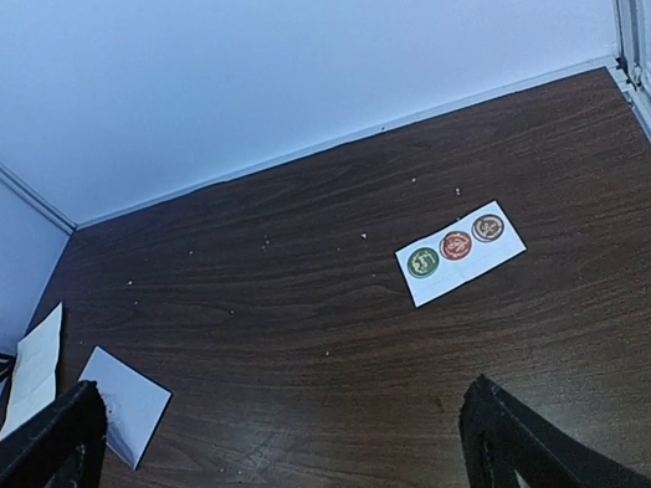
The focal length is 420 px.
Q1. Looking at this frame, should the TCP go left to align with the paper near <480, 241>?
a: Yes
b: No
A1. b

Q2. Still short of the paper near <480, 241> after the jaws advance 0.1 m straight ahead?
a: No
b: Yes
A2. b

